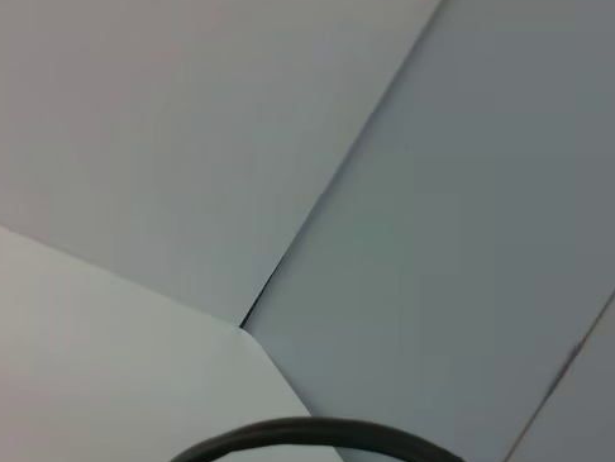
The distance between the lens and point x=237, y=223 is 836 mm.
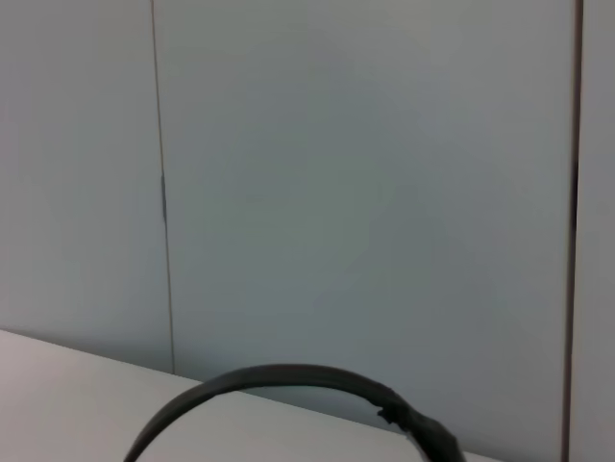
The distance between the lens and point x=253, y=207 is 552 mm.
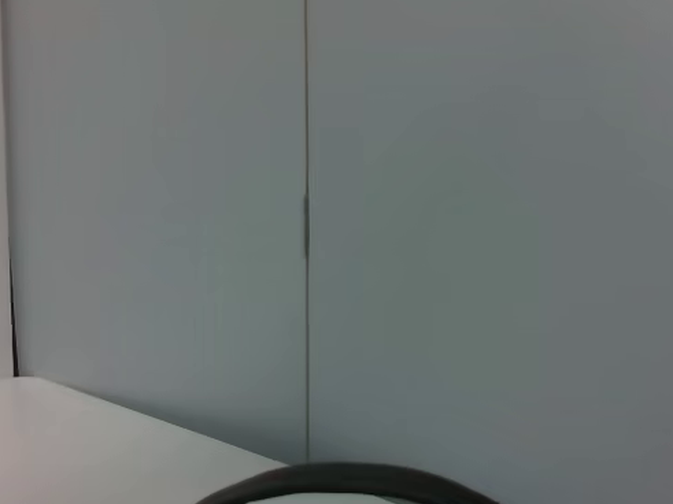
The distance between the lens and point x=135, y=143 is 729 mm.
